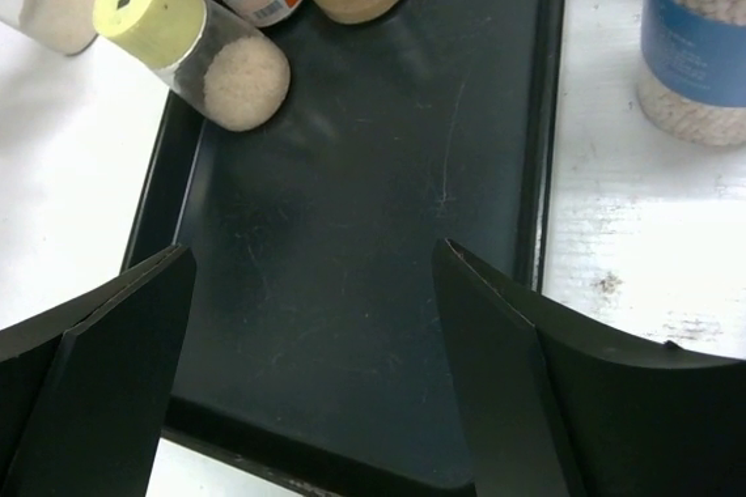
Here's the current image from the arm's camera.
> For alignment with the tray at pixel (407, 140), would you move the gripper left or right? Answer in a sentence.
For alignment with the tray, the direction of travel is right.
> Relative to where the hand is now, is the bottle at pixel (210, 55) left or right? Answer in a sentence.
With the gripper as reference, the bottle at pixel (210, 55) sits to the left.
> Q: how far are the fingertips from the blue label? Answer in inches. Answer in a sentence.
Right now, the blue label is 5.2 inches from the gripper tips.
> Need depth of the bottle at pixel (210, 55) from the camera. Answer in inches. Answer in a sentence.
The camera sees the bottle at pixel (210, 55) at a depth of 10.9 inches.
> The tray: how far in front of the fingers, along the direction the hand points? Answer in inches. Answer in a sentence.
The tray lies ahead of the gripper tips, along the gripper axis, by 4.5 inches.
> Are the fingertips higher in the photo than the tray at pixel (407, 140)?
No.
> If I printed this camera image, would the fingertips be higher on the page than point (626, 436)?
Yes.
